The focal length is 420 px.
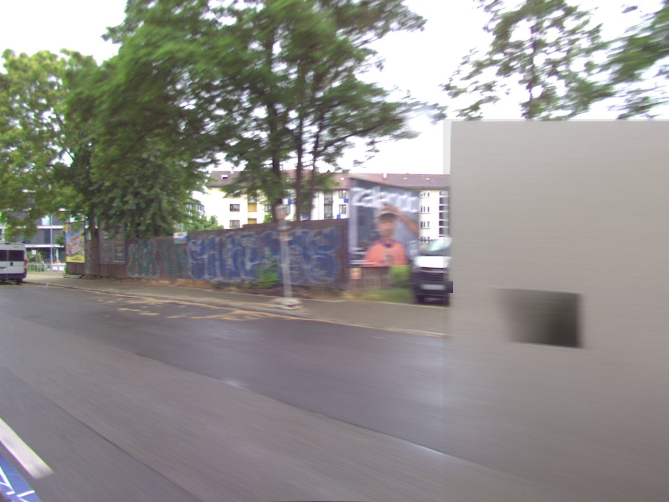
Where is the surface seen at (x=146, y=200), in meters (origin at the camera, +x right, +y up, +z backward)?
(-9.16, 2.39, -20.03)

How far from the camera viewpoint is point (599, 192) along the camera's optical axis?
264 feet

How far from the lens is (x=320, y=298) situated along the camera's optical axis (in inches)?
506

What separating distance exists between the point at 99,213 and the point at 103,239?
1.76m

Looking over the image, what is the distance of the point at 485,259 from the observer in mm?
11179

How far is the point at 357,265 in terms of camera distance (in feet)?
41.2

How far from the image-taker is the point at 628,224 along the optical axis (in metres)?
69.7

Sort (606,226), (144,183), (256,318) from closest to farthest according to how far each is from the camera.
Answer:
(256,318) → (144,183) → (606,226)

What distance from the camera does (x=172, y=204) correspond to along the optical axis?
64.2 ft

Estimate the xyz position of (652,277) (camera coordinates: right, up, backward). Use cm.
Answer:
(718, -59, -964)

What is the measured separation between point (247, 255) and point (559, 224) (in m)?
51.6

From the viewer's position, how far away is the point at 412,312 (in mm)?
10354

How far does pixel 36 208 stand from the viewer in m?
26.9

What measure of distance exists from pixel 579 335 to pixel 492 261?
13.6ft

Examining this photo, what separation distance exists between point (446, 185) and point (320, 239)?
7051 cm

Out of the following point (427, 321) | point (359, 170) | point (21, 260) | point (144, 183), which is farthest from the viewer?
point (21, 260)

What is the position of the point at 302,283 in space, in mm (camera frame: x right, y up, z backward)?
(-1031, -1012, -13455)

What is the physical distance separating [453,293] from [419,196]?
489 centimetres

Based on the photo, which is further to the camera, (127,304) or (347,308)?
(127,304)

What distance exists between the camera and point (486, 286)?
444 inches

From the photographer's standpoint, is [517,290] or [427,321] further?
[517,290]

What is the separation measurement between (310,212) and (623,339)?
11.4 m

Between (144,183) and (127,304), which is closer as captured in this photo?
(127,304)
